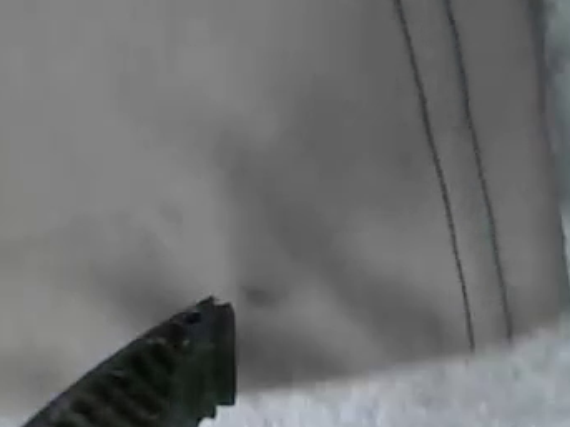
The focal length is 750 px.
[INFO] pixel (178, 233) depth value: 14.9 centimetres
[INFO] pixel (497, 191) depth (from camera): 14.3 centimetres
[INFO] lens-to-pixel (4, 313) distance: 16.3 centimetres
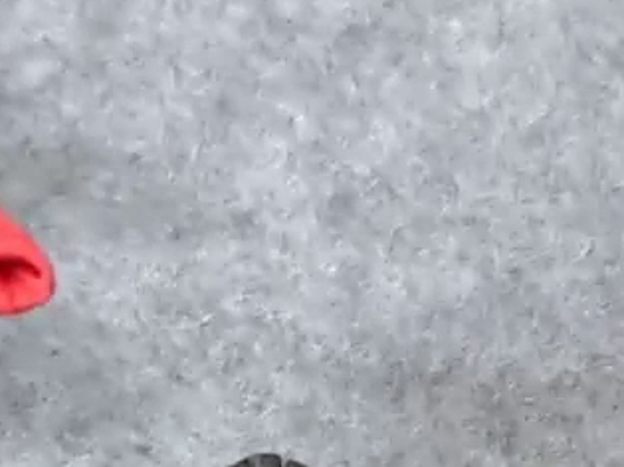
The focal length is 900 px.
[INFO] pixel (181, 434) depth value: 15.3 centimetres
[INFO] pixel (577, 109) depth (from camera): 16.5 centimetres
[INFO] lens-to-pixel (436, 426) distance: 15.8 centimetres
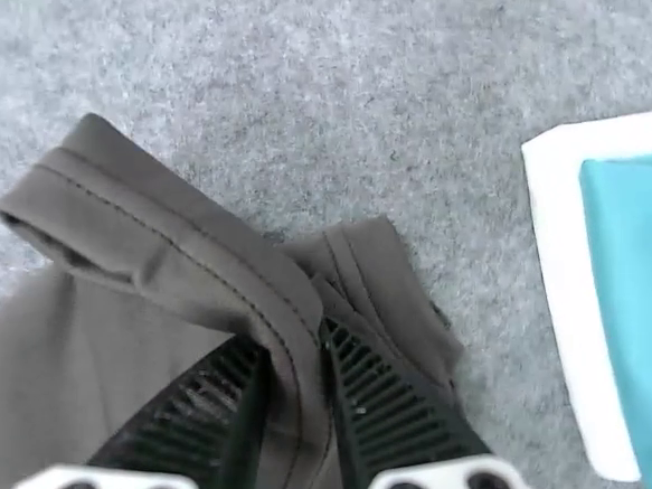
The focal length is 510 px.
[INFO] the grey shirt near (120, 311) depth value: 16.9 centimetres
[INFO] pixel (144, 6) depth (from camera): 18.8 centimetres
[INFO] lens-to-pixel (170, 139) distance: 19.0 centimetres
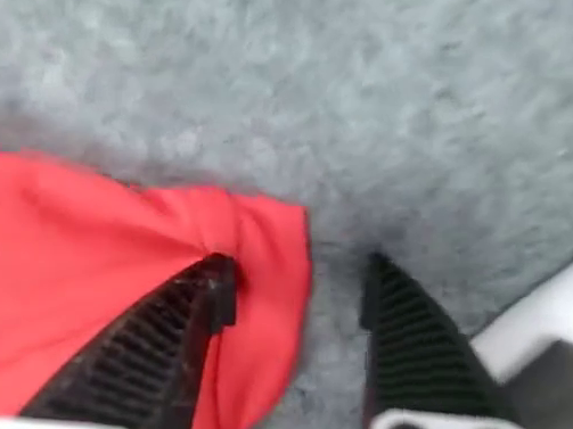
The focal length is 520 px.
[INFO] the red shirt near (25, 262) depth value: 11.4 centimetres
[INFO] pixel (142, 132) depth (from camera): 10.6 centimetres
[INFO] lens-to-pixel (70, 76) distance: 10.1 centimetres
